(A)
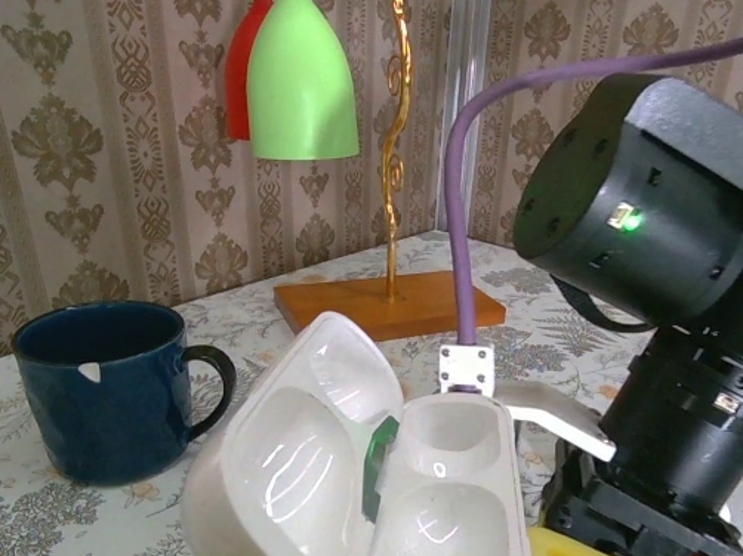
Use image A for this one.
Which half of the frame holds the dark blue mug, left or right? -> Left.
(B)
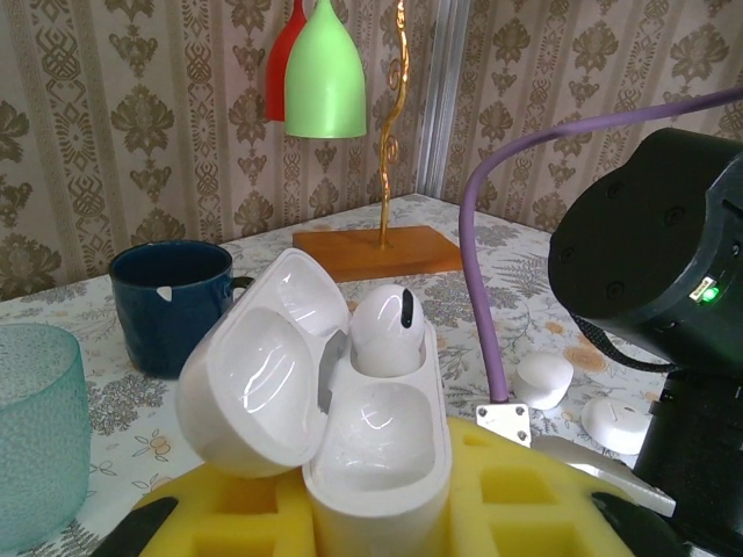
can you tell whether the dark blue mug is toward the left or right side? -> Left.
